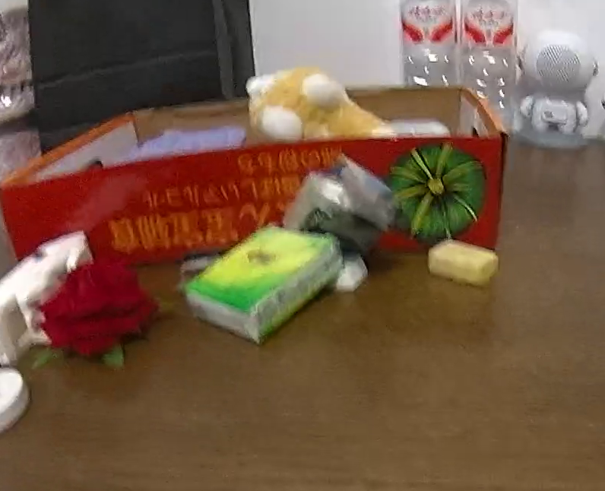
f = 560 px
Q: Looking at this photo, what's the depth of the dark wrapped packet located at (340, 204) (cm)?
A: approx. 26.5 centimeters
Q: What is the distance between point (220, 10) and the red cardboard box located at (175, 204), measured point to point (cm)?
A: approx. 33.3 centimeters
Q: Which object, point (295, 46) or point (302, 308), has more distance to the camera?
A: point (295, 46)
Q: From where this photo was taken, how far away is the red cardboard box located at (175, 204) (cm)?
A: approx. 33.8 centimeters
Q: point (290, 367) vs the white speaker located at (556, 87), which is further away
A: the white speaker located at (556, 87)
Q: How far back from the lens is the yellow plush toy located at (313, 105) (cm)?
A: approx. 31.0 centimeters
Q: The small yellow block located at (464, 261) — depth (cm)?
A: approx. 28.8 centimeters
